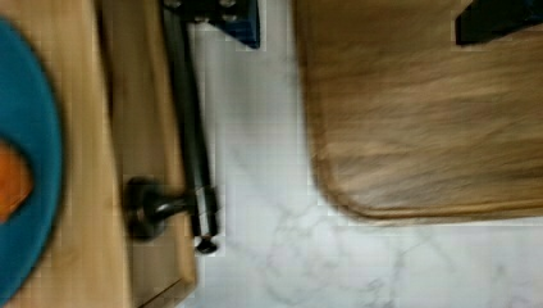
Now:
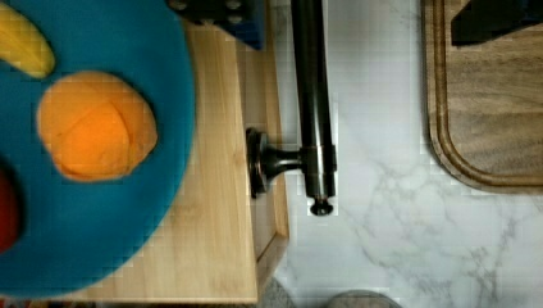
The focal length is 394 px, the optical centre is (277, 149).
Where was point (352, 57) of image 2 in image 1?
[247, 110]
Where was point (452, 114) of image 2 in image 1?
[332, 157]
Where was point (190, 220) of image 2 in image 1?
[70, 265]
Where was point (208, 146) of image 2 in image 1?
[85, 195]
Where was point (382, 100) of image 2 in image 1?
[275, 147]
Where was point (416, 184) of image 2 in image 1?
[312, 222]
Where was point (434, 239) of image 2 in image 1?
[332, 274]
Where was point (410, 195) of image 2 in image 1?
[307, 233]
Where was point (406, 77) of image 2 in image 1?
[294, 126]
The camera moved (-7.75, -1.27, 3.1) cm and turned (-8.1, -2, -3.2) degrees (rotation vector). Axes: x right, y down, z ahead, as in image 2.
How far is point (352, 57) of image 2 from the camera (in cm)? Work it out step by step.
Same point in image 1: (247, 110)
Lens distortion: small
Corrected for the turn = (247, 110) rotated by (8.1, 2, 3.2) degrees = (264, 51)
Parallax in x = 264 - 352 = -88 px
Pixels from centre = 264 - 277 = -13 px
Depth = (focal length · move right - pixels from centre · move ahead) / parallax = (394 · (-7.75) - (-13) · 3.1) / (-88) = (-3053.5 - (-40.3)) / (-88) = -3013.2 / (-88) = 34.2 cm
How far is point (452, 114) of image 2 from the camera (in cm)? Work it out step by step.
Same point in image 1: (332, 157)
Lens distortion: small
Corrected for the turn = (332, 157) rotated by (8.1, 2, 3.2) degrees = (348, 104)
Parallax in x = 348 - 452 = -104 px
Pixels from centre = 348 - 277 = 71 px
Depth = (focal length · move right - pixels from centre · move ahead) / parallax = (394 · (-7.75) - 71 · 3.1) / (-104) = (-3053.5 - 220.1) / (-104) = -3273.6 / (-104) = 31.5 cm
